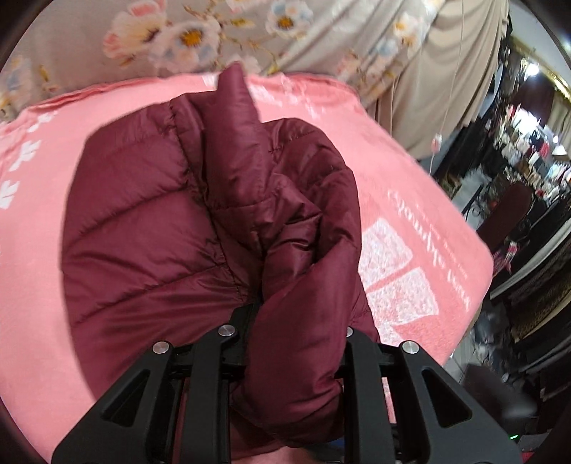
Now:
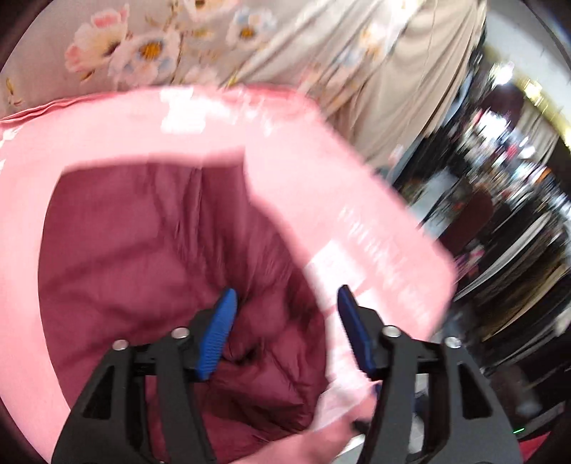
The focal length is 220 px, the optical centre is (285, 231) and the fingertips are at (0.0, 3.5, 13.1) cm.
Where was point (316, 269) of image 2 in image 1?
[367, 242]
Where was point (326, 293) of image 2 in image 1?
[376, 266]
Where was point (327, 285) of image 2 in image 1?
[378, 259]
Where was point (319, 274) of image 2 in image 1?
[370, 247]
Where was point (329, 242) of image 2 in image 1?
[378, 220]
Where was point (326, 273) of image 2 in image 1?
[377, 247]
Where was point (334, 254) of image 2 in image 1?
[383, 231]
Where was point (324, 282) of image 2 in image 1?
[375, 255]
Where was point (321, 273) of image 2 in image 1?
[372, 246]
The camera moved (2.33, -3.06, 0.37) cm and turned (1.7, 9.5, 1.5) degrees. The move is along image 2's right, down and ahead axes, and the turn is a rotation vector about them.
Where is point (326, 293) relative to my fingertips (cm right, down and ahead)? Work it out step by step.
In image 1: (376, 266)
Lens distortion: small
With the camera's turn undone = (376, 266) rotated by (-1.7, -9.5, -1.5) degrees = (337, 269)
Disparity in y = 269 − 293 = -24 px
Pixels from centre = 269 − 231 = 38 px
Depth = (focal length × move down − pixels from centre × move ahead) ÷ disparity = (220 × (-3.06) − 38 × 0.37) ÷ (-24) = (-673.2 − 14.06) ÷ (-24) = -687.26 ÷ (-24) = 28.6 cm
Right of the camera ≈ 5.5 cm
Down from the camera ≈ 8.3 cm
Offset = (right, down, depth) − fingertips = (5.5, 8.3, 28.6) − (0.0, 3.5, 13.1) = (5.5, 4.8, 15.5) cm
Would the fingertips close on that exact spot? no
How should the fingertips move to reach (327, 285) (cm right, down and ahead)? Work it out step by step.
In image 1: (378, 259)
Lens distortion: small
With the camera's turn undone = (378, 259) rotated by (-1.7, -9.5, -1.5) degrees = (338, 262)
Disparity in y = 262 − 285 = -23 px
Pixels from centre = 262 − 231 = 31 px
Depth = (focal length × move down − pixels from centre × move ahead) ÷ disparity = (220 × (-3.06) − 31 × 0.37) ÷ (-23) = (-673.2 − 11.47) ÷ (-23) = -684.67 ÷ (-23) = 29.8 cm
Right of the camera ≈ 5.9 cm
Down from the camera ≈ 7.5 cm
Offset = (right, down, depth) − fingertips = (5.9, 7.5, 29.8) − (0.0, 3.5, 13.1) = (5.9, 4.0, 16.7) cm
Would the fingertips close on that exact spot? no
